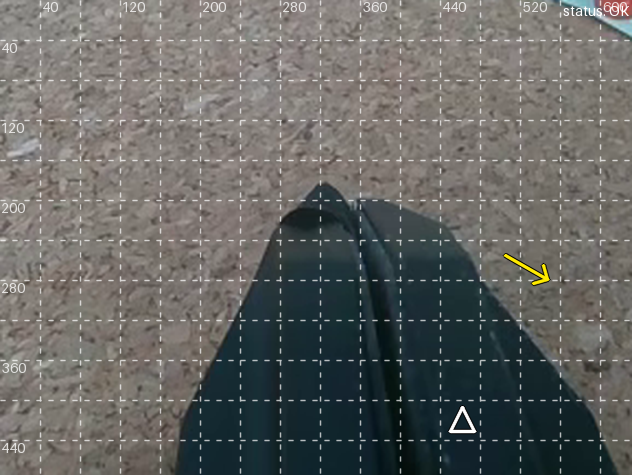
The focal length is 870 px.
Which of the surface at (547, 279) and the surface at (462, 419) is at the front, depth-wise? The surface at (462, 419).
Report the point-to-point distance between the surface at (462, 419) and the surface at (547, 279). 1.8 in.
